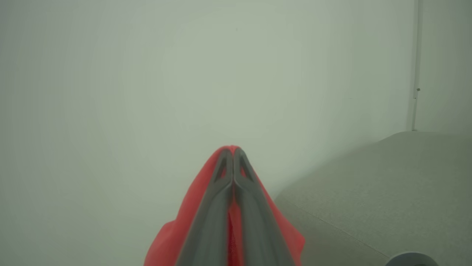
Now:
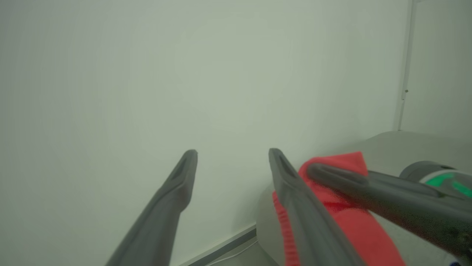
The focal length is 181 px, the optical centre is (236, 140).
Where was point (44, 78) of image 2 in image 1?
[69, 97]
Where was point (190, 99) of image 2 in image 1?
[202, 110]
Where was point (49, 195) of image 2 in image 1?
[74, 206]
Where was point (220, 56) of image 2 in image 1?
[229, 67]
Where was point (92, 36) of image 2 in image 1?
[111, 56]
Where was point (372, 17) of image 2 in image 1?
[378, 19]
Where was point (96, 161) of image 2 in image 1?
[117, 172]
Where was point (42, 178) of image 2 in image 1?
[68, 190]
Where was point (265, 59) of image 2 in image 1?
[272, 67]
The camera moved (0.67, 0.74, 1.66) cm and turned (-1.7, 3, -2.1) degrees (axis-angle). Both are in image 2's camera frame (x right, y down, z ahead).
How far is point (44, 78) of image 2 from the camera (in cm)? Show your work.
Match in image 1: (69, 97)
Lens distortion: too large to triangulate
Depth ≈ 36.7 cm
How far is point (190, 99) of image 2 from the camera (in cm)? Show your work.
Match in image 1: (202, 110)
Lens distortion: small
Corrected for the turn = (202, 110) rotated by (1.7, -3, 2.1) degrees = (193, 103)
Parallax in y = 103 - 99 = 4 px, too small to triangulate
Depth ≈ 54.9 cm
